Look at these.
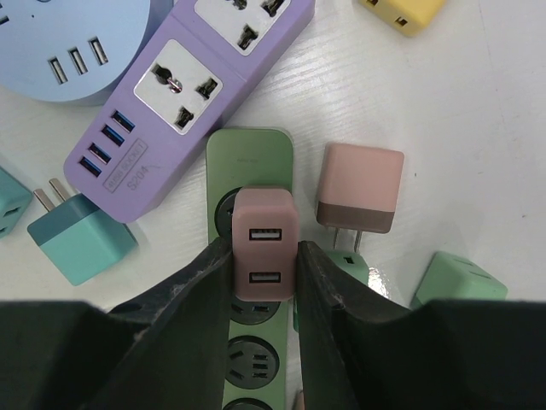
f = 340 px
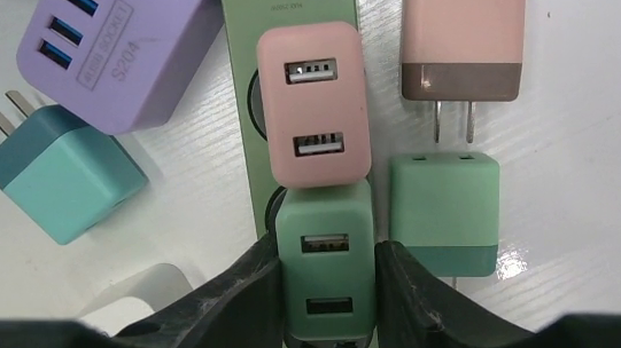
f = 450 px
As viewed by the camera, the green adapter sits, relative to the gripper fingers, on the right.
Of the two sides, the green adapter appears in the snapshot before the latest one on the left.
